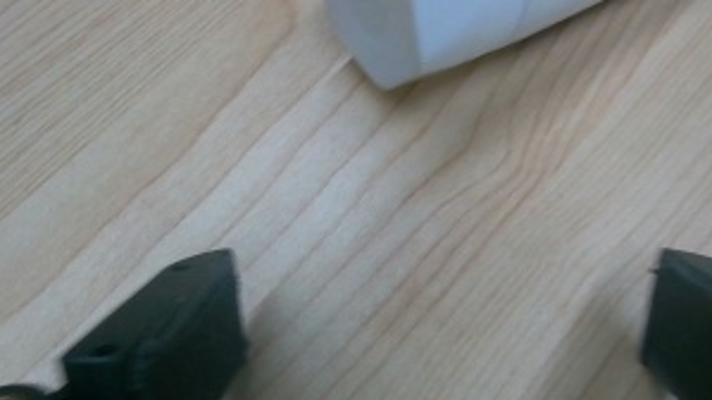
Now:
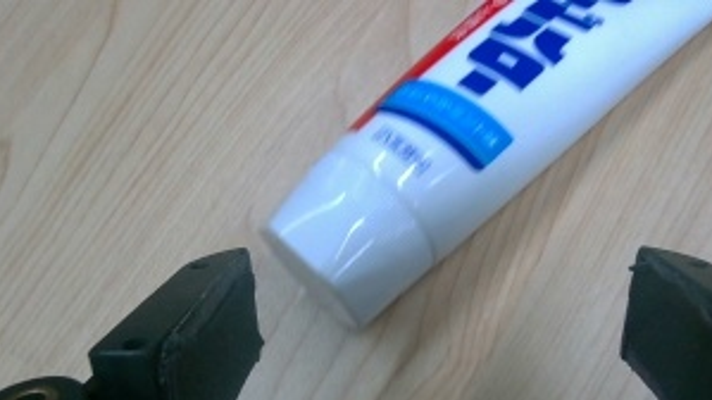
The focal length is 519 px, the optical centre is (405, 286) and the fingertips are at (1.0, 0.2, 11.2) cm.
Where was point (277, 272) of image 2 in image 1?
[314, 45]
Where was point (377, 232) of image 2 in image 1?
out of view
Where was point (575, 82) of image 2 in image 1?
out of view
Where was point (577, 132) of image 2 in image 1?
out of view
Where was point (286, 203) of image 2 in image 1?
out of view
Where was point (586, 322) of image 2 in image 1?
[677, 153]
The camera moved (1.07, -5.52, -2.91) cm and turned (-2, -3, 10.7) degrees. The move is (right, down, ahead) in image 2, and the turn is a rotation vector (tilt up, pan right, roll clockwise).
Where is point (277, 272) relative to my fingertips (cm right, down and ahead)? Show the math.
In image 1: (314, 45)
Lens distortion: small
Corrected for the turn = (314, 45) rotated by (2, 3, -10.7) degrees = (295, 44)
Parallax in y = 44 - 272 = -228 px
Pixels from centre = 44 - 286 = -242 px
Depth = (focal length * move down - pixels from centre * move ahead) / parallax = (519 * (-5.52) - (-242) * (-2.91)) / (-228) = (-2864.88 - 704.22) / (-228) = -3569.1 / (-228) = 15.7 cm
Right of the camera = (x - centre x) * depth / focal length = (277 - 405) * 15.7 / 519 = -3.9 cm
Down from the camera = (y - centre y) * depth / focal length = (272 - 286) * 15.7 / 519 = -0.4 cm
From the fingertips = (right, down, depth) - fingertips = (-3.9, -0.4, 15.7) - (1.0, 0.2, 11.2) = (-4.9, -0.6, 4.5) cm
Between the fingers? no
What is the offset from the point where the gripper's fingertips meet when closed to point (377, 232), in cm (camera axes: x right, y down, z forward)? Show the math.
In image 1: out of view, so can't triangulate
Depth by eye ≈ 12.0 cm
Right of the camera = (x - centre x) * depth / focal length = (377 - 405) * 12.0 / 519 = -0.6 cm
Down from the camera = (y - centre y) * depth / focal length = (232 - 286) * 12.0 / 519 = -1.2 cm
From the fingertips = (right, down, depth) - fingertips = (-0.6, -1.2, 12.0) - (1.0, 0.2, 11.2) = (-1.6, -1.4, 0.8) cm
Between the fingers? maybe
